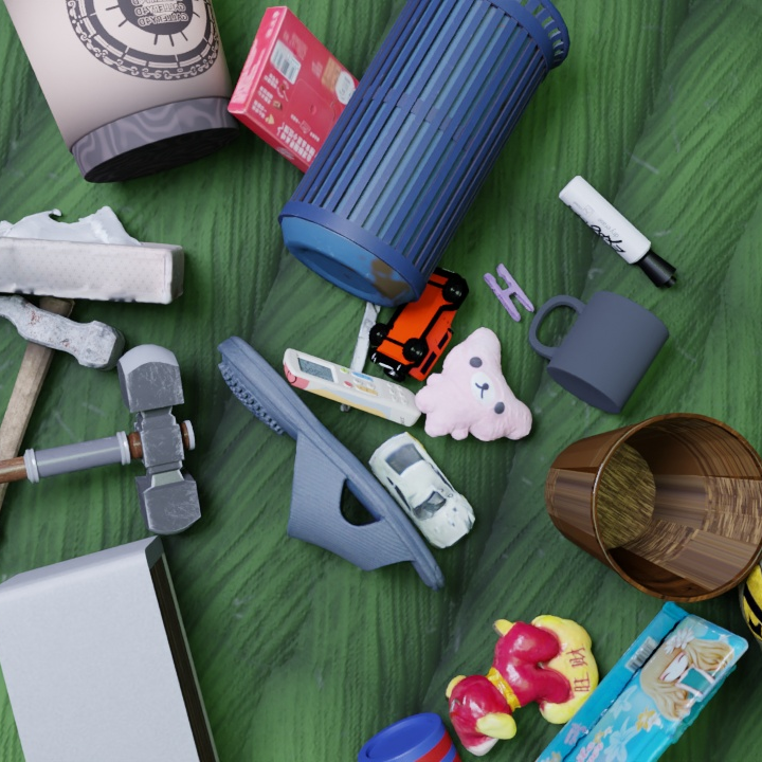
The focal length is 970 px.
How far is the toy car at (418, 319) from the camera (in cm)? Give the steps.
Edge pixels: (452, 272), (385, 374)
True span ≈ 10.2 cm
Span in pixels = √((452 - 385)² + (374 - 272)²) = 122 px
Depth = focal length × true span / span in pixels = 970 × 10.2 / 122 = 81.1 cm
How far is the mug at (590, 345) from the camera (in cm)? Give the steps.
Edge pixels: (539, 307), (643, 375)
True span ≈ 10.5 cm
Span in pixels = √((643 - 539)² + (375 - 307)²) = 124 px
Depth = focal length × true span / span in pixels = 970 × 10.5 / 124 = 82.1 cm
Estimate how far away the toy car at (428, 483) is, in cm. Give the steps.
Edge pixels: (384, 441), (462, 538)
True span ≈ 10.4 cm
Span in pixels = √((462 - 384)² + (538 - 441)²) = 124 px
Depth = focal length × true span / span in pixels = 970 × 10.4 / 124 = 81.4 cm
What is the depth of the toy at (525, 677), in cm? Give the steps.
Edge pixels: (447, 699), (592, 642)
True span ≈ 12.8 cm
Span in pixels = √((592 - 447)² + (699 - 642)²) = 156 px
Depth = focal length × true span / span in pixels = 970 × 12.8 / 156 = 79.6 cm
